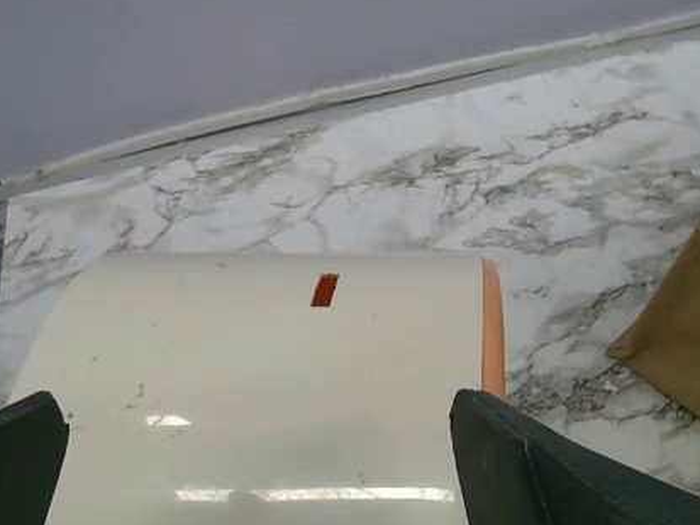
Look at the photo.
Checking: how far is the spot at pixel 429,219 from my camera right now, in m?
0.557
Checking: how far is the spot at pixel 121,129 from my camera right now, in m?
0.639
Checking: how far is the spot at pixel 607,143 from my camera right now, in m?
0.583
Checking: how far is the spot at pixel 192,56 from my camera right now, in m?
0.593
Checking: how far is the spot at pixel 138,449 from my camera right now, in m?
0.205
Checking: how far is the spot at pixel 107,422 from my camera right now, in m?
0.212
